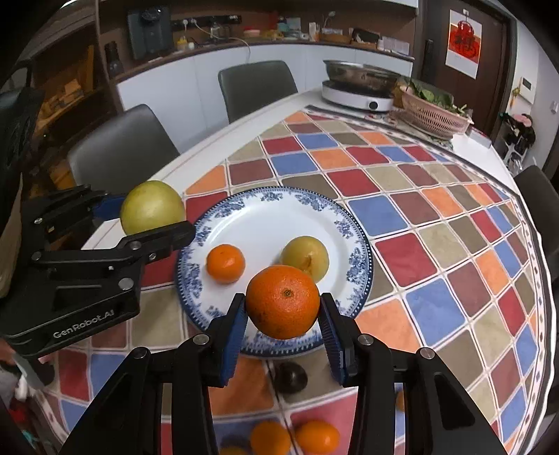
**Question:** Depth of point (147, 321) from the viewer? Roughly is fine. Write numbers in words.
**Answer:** nineteen centimetres

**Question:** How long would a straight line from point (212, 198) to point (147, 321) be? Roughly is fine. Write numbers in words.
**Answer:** twenty centimetres

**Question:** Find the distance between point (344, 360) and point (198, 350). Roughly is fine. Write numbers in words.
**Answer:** five centimetres

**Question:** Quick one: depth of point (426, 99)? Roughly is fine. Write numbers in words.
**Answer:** forty-seven centimetres

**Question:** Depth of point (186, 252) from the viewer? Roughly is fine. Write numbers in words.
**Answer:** twenty-three centimetres

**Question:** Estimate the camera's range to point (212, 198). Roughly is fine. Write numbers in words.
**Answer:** thirty-one centimetres

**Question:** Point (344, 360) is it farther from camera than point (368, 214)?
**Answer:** no

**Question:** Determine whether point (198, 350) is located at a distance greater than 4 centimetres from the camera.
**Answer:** yes

